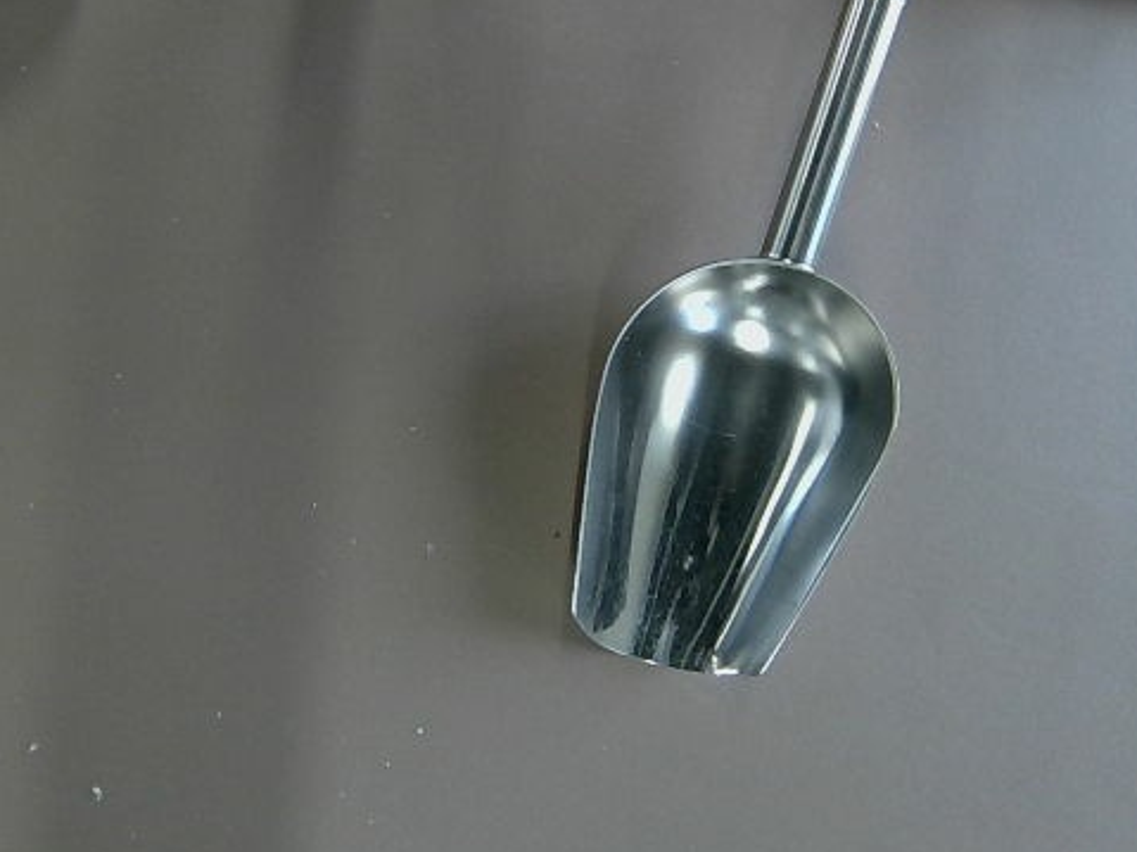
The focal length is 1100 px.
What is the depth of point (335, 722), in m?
0.386
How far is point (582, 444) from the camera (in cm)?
39.5
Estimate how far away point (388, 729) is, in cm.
38.6
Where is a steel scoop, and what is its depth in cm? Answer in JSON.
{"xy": [744, 409], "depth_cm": 37.4}
